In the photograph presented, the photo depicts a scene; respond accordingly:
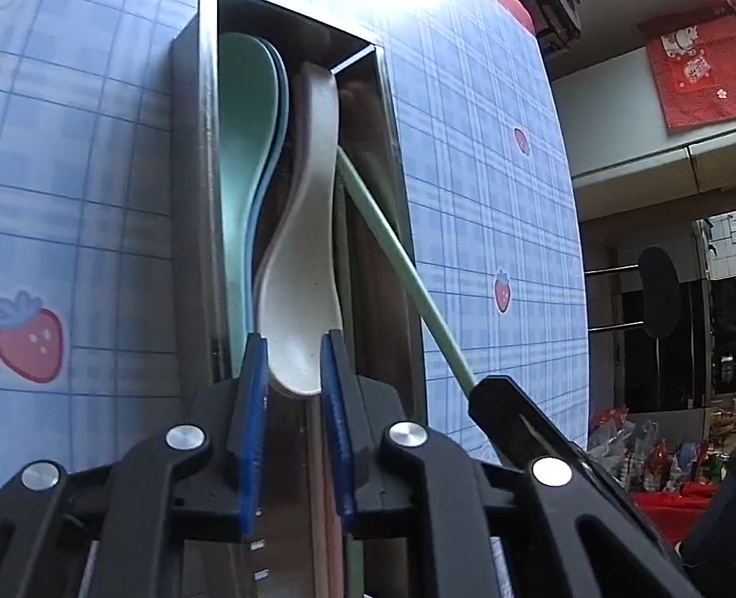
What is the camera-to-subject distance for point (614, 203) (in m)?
1.781

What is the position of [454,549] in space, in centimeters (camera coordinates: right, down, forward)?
(1.3, 3.5, 5.8)

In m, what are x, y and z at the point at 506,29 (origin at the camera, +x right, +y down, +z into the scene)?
(0.163, -0.286, 0.440)

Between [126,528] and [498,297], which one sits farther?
[498,297]

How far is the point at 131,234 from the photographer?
15.2 centimetres

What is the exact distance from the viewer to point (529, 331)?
37.0cm

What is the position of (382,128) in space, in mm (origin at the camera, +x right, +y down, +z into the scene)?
(7, -69, 185)

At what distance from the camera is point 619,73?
4.807 feet

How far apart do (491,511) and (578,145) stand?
1.835 metres

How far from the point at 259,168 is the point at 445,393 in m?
0.180

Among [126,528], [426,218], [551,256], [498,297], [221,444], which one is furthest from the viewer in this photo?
[551,256]

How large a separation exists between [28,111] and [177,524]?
14.6 cm

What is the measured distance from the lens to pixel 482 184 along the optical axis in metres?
0.336

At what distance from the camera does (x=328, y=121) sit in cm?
17.1

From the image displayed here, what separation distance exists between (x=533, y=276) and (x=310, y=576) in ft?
0.965

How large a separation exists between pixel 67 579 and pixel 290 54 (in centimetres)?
19.3

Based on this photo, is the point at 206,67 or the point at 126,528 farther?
the point at 206,67

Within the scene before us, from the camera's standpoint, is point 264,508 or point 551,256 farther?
point 551,256

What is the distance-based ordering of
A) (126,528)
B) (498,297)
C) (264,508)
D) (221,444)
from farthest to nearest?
(498,297) → (264,508) → (221,444) → (126,528)

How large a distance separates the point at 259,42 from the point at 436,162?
0.166 m

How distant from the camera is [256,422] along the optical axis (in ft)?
0.293

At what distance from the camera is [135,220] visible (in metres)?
0.153

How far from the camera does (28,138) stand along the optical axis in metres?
0.123
